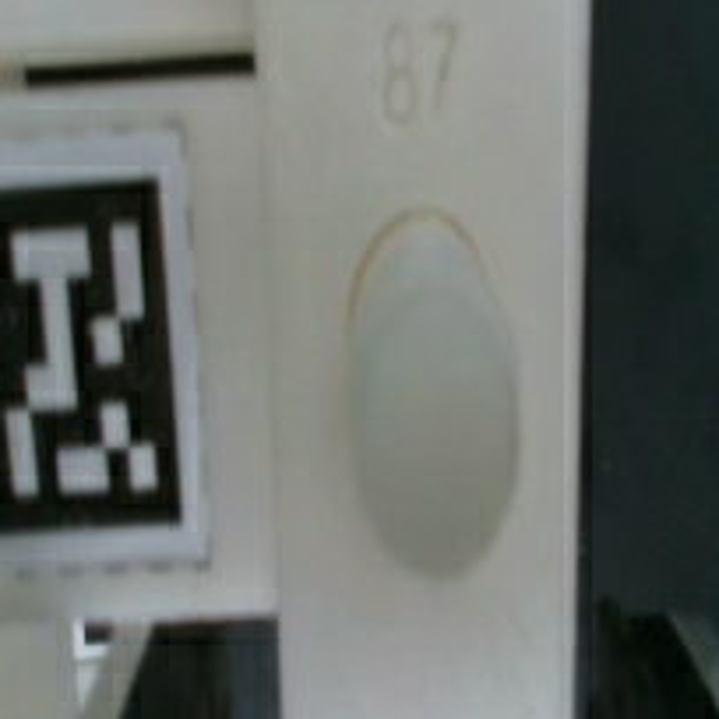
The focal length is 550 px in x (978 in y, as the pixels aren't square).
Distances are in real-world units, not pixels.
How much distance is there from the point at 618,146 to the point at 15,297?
0.458 feet

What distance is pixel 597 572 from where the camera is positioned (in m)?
0.163

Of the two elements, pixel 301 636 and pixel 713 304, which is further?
pixel 713 304

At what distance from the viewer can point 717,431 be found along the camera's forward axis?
0.510 ft

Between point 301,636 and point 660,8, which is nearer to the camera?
point 301,636

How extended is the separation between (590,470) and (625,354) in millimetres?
21

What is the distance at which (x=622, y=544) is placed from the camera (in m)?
0.162

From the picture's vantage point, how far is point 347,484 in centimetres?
5.4

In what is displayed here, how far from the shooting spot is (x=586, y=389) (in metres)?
0.157

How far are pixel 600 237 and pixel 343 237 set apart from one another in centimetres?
11.9

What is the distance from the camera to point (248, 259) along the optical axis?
5.3 centimetres

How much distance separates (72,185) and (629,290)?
0.462ft

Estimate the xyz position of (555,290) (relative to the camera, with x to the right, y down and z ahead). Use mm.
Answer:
(18, -4, 51)

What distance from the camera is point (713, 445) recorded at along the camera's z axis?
15.6 cm

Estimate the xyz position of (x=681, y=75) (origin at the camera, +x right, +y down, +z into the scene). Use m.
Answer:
(0.084, -0.041, 0.143)

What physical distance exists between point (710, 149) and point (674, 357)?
32mm

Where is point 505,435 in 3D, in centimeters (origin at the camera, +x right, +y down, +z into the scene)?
(1.0, 0.3, 3.9)

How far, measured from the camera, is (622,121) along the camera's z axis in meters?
0.145

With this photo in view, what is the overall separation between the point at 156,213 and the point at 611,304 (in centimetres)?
13.3

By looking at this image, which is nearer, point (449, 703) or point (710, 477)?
point (449, 703)

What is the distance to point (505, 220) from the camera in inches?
2.00
